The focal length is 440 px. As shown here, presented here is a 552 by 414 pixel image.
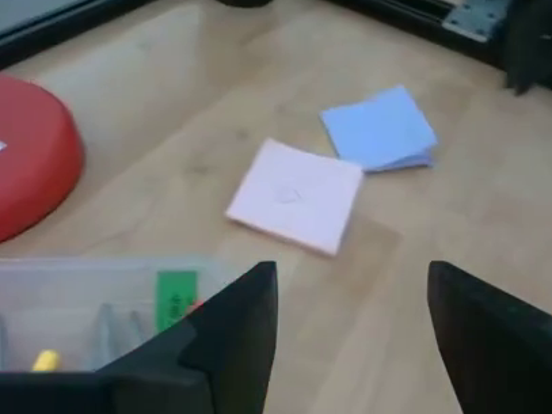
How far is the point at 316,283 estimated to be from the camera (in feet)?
0.882

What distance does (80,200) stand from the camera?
29.8cm

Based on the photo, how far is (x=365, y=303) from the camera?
0.262 m

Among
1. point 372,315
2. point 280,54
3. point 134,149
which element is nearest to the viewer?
point 372,315

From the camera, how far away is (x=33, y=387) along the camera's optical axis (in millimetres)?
37

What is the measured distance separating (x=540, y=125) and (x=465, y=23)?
15.2 centimetres

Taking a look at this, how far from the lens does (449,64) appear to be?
457mm

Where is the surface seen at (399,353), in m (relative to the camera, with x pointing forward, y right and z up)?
(0.242, 0.070, -0.083)

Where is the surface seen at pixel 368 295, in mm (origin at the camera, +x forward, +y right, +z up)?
(266, 57, -54)

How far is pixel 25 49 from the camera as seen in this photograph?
392 millimetres

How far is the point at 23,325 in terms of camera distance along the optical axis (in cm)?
23.5

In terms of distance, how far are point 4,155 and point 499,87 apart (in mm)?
436

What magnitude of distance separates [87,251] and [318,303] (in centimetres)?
14.1

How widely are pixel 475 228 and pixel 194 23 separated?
345mm

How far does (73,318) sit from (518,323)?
0.228m

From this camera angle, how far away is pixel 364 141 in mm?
348

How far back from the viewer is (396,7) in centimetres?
49.3

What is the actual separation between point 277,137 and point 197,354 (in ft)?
0.990

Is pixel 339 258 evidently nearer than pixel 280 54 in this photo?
Yes

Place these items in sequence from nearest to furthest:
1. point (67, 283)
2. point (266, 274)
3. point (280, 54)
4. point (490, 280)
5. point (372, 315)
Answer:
point (266, 274) → point (67, 283) → point (372, 315) → point (490, 280) → point (280, 54)

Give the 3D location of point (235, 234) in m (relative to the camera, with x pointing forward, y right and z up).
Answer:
(0.289, -0.026, -0.018)

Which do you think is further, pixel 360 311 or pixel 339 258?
pixel 339 258

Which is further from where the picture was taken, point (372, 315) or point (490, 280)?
point (490, 280)
